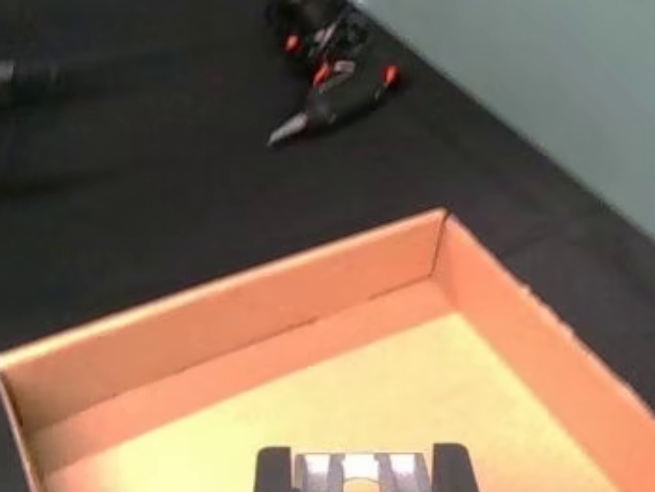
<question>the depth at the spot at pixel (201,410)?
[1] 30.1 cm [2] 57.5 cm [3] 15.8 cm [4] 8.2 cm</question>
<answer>1</answer>
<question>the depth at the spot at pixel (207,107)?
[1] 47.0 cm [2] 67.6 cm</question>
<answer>1</answer>
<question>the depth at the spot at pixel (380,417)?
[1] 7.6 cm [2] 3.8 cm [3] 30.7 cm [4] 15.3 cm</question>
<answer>3</answer>
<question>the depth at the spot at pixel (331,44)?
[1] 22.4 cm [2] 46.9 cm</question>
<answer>2</answer>
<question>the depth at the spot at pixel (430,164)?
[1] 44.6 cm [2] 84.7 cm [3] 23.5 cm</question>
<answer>1</answer>
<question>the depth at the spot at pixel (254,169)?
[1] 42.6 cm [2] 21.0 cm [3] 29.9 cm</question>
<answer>1</answer>
